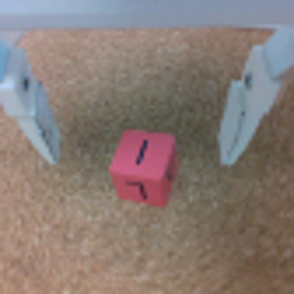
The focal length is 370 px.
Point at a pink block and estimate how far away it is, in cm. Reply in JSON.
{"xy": [141, 166], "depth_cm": 22.6}
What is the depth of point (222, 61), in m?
0.327
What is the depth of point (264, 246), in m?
0.224
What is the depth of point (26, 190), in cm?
26.9
